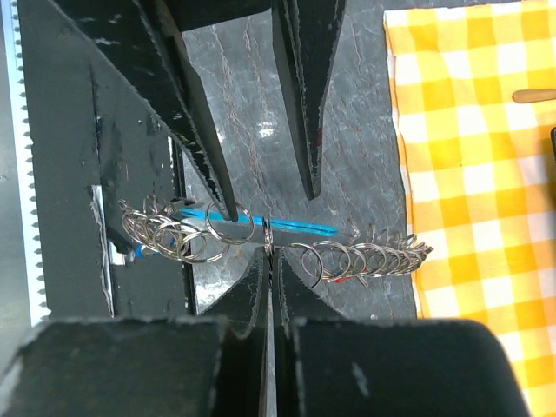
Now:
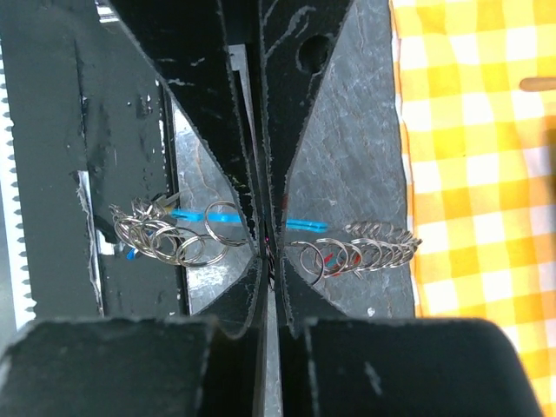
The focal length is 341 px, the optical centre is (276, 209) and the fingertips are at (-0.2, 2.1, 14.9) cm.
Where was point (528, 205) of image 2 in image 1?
[526, 212]
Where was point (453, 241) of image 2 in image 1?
[452, 249]
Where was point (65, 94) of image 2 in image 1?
[81, 113]
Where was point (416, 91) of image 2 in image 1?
[412, 105]
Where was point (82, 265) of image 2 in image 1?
[94, 275]
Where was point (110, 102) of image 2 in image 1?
[122, 121]
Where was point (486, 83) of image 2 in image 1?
[479, 96]
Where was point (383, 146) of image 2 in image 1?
[382, 157]
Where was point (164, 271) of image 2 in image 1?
[172, 280]
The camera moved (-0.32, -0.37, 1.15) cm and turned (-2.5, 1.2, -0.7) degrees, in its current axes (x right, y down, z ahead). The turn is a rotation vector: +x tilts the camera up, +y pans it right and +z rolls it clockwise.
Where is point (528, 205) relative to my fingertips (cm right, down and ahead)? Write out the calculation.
Match in image 1: (526, 212)
Lens distortion: small
Without the rotation = (526, 212) rotated by (2.5, -1.2, 0.7) degrees = (515, 200)
Parallax in x = 515 − 528 = -13 px
Pixels from centre = 515 − 276 = 239 px
Depth = (focal length × move right − pixels from centre × move ahead) ÷ parallax = (341 × (-0.32) − 239 × 1.15) ÷ (-13) = (-109.12 − 274.85) ÷ (-13) = -383.97 ÷ (-13) = 29.5 cm
Right of the camera ≈ 22.1 cm
Down from the camera ≈ -0.3 cm
From the fingertips = (right, down, depth) − fingertips = (22.1, -0.3, 29.5) − (-0.2, 2.1, 14.9) = (22.3, -2.4, 14.6) cm
Between the fingers? no
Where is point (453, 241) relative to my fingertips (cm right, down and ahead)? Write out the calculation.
Match in image 1: (452, 249)
Lens distortion: small
Without the rotation = (452, 249) rotated by (2.5, -1.2, 0.7) degrees = (442, 236)
Parallax in x = 442 − 453 = -11 px
Pixels from centre = 442 − 276 = 166 px
Depth = (focal length × move right − pixels from centre × move ahead) ÷ parallax = (341 × (-0.32) − 166 × 1.15) ÷ (-11) = (-109.12 − 190.9) ÷ (-11) = -300.02 ÷ (-11) = 27.3 cm
Right of the camera = (x − centre x) × depth ÷ focal length = (453 − 276) × 27.3 ÷ 341 = 14.2 cm
Down from the camera = (y − centre y) × depth ÷ focal length = (241 − 209) × 27.3 ÷ 341 = 2.6 cm
From the fingertips = (right, down, depth) − fingertips = (14.2, 2.6, 27.3) − (-0.2, 2.1, 14.9) = (14.4, 0.5, 12.4) cm
Between the fingers? no
